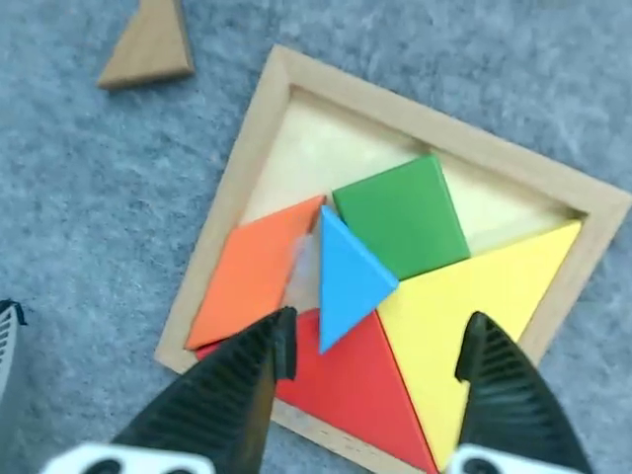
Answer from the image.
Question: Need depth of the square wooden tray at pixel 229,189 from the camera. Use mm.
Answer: 152 mm

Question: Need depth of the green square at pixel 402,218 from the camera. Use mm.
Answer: 143 mm

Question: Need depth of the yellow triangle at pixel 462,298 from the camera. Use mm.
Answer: 144 mm

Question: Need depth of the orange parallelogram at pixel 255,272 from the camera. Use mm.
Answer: 153 mm

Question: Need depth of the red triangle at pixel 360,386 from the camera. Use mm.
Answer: 152 mm

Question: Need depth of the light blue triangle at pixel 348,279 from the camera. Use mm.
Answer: 139 mm

